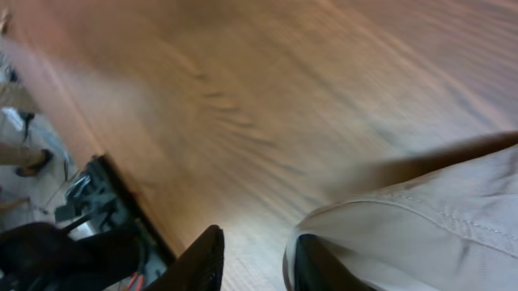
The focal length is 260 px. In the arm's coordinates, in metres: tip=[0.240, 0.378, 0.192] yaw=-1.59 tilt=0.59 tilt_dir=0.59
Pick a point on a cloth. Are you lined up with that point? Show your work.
Cloth: pixel (422, 235)
Going straight down, the gripper lands at: (325, 185)
Gap right in the picture ≈ 0.088 m
Gap up in the picture ≈ -0.041 m
Picture right, in the arm's axes = (cos(yaw), sin(yaw)) = (cos(-1.59), sin(-1.59)) = (-0.019, -1.000)
Picture up, in the arm's axes = (-sin(yaw), cos(yaw)) = (1.000, -0.019)
Move = gap right × picture right + gap up × picture up = 0.088 × (-0.019, -1.000) + (-0.041) × (1.000, -0.019) = (-0.043, -0.087) m
New position = tip + move = (0.240, 0.378) + (-0.043, -0.087) = (0.197, 0.291) m
Distance to move = √((-0.043)² + (-0.087)²) = 0.097 m
Lined up (within 0.02 m)? 0.097 ≥ 0.02, so no
